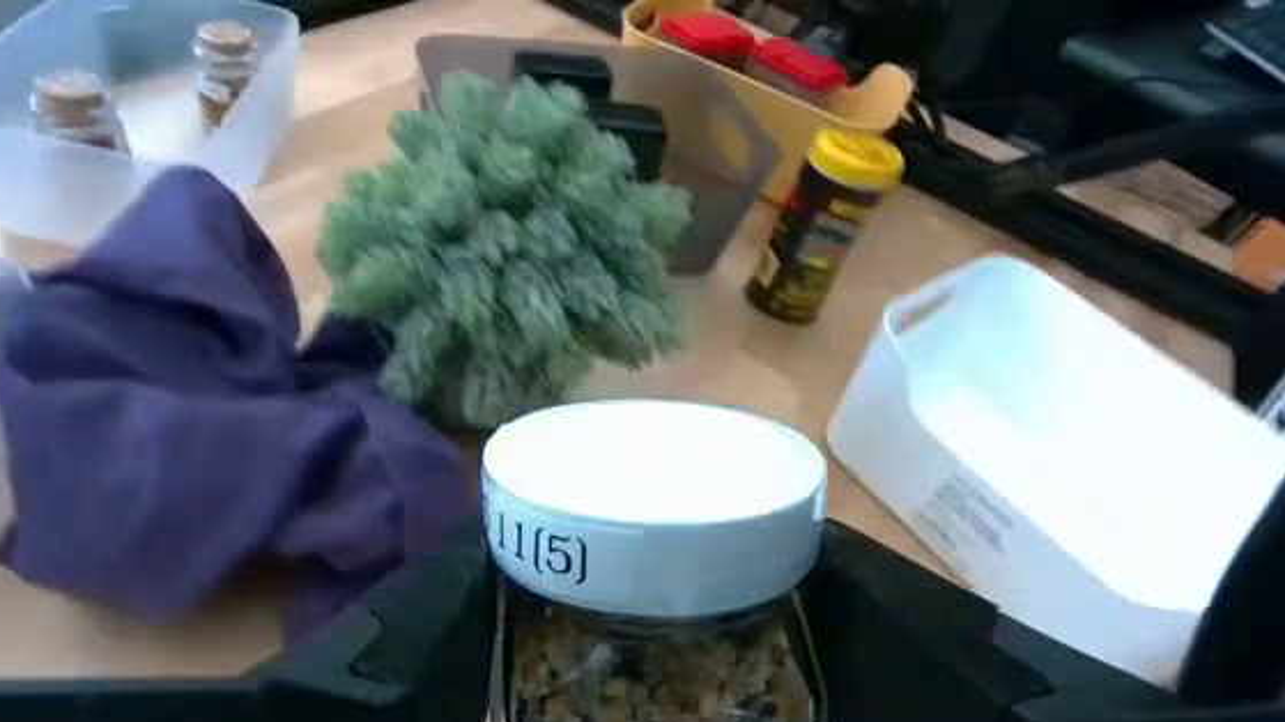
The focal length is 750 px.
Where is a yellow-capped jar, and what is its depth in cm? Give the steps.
Location: (856, 162)
Edge pixels: (777, 318), (869, 135)
Size in the image = sqrt((869 - 777)^2 + (318 - 135)^2) = 205 px
Physical size ≈ 11.6 cm
Distance = focal length * physical size / size in the image = 750 * 11.6 / 205 = 42.4 cm
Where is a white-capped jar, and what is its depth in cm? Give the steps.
Location: (651, 493)
Edge pixels: (506, 578), (801, 578)
Size in the image = 801 - 506 = 295 px
Physical size ≈ 3.4 cm
Distance = focal length * physical size / size in the image = 750 * 3.4 / 295 = 8.6 cm
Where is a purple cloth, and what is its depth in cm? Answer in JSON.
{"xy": [217, 449], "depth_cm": 22.8}
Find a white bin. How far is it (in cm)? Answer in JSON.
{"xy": [1070, 467], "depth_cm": 40.9}
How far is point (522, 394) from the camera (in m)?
0.297
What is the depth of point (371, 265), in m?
0.274
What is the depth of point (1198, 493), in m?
0.370
